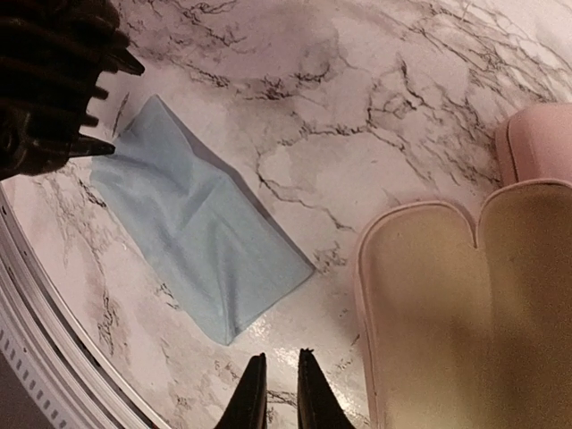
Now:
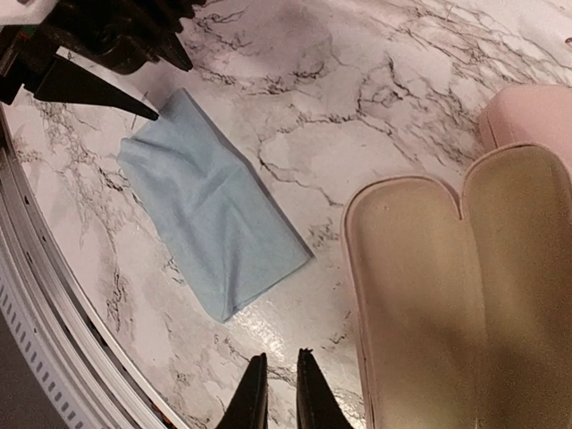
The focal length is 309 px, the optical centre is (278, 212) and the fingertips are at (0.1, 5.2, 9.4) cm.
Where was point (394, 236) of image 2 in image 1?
[406, 263]
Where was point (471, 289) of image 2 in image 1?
[482, 314]
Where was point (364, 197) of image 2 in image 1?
[380, 227]
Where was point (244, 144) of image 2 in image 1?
[240, 158]
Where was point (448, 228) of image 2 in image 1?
[462, 255]
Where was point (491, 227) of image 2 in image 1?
[505, 256]
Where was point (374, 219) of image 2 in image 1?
[387, 246]
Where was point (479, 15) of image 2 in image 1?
[496, 16]
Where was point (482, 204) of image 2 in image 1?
[499, 234]
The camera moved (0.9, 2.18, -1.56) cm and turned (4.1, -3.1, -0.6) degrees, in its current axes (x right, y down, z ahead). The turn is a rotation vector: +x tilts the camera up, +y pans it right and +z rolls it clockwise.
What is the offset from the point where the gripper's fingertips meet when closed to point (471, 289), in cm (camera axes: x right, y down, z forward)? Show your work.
Match in image 1: (482, 314)
Lens distortion: too large to triangulate
Depth by eye ≈ 12.6 cm
Right of the camera ≈ 9.3 cm
Down from the camera ≈ 3.7 cm
Offset = (right, down, depth) − fingertips = (9.3, 3.7, 12.6) − (0.1, 5.2, 9.4) = (9.2, -1.5, 3.2) cm
Between the fingers? no
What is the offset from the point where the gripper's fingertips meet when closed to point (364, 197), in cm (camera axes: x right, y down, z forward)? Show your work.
Match in image 1: (380, 227)
Lens distortion: small
With the camera's turn undone = (380, 227) rotated by (-4.1, 3.1, 0.6) degrees = (399, 251)
Shift in y = 251 − 197 = 54 px
Pixels from centre = 251 − 212 = 39 px
Depth = (focal length × move down − pixels from centre × move ahead) ÷ shift = (309 × 2.18 − 39 × (-1.56)) ÷ 54 = (673.62 − (-60.84)) ÷ 54 = 734.46 ÷ 54 = 13.6 cm
Right of the camera = (x − centre x) × depth ÷ focal length = (364 − 278) × 13.6 ÷ 309 = 3.8 cm
Down from the camera = (y − centre y) × depth ÷ focal length = (197 − 212) × 13.6 ÷ 309 = -0.7 cm
Offset = (right, down, depth) − fingertips = (3.8, -0.7, 13.6) − (0.1, 5.2, 9.4) = (3.7, -5.9, 4.2) cm
Between the fingers? no
